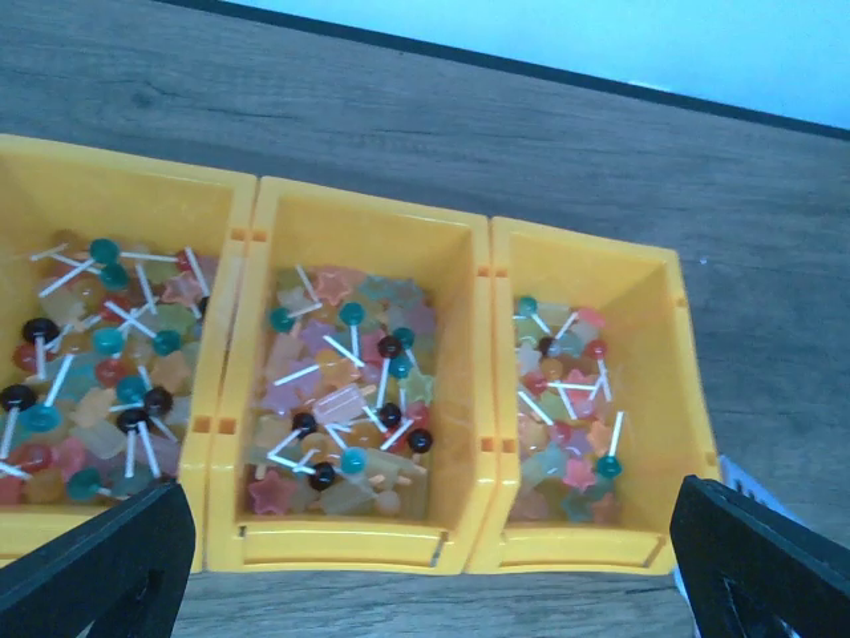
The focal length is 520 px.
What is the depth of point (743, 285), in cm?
42.5
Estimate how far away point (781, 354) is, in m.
0.408
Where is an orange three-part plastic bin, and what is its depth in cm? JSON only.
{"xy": [267, 225], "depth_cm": 24.5}
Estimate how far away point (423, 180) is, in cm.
37.9
